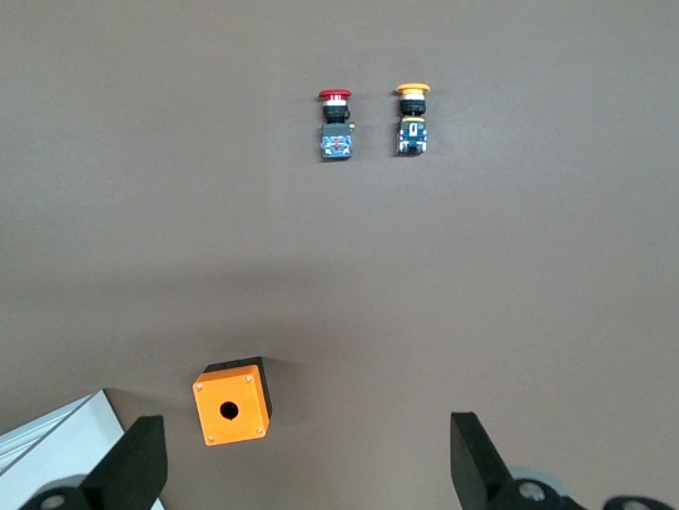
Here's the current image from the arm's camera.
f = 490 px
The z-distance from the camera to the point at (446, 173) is 23.1 inches.
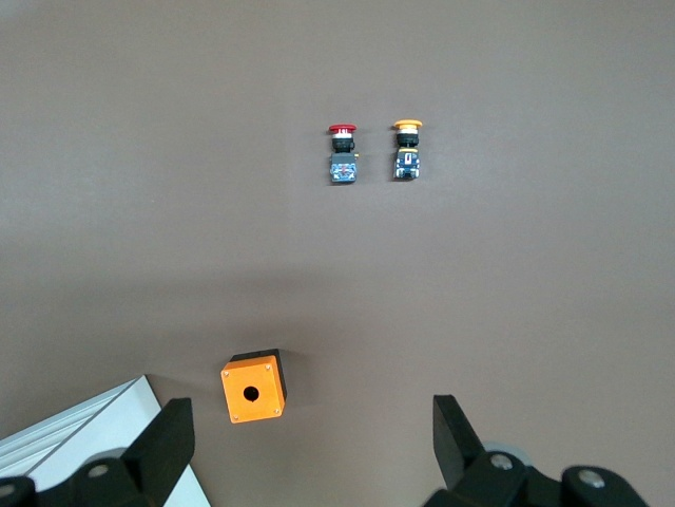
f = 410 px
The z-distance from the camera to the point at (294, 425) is 24.9 inches.
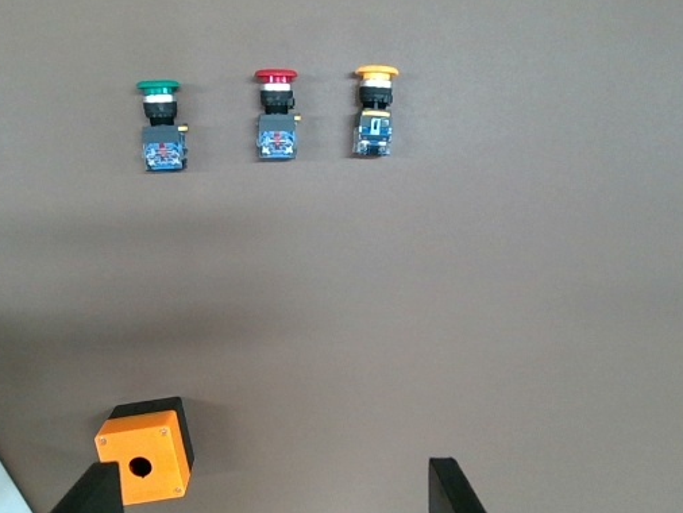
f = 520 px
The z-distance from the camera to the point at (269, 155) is 18.6 inches.
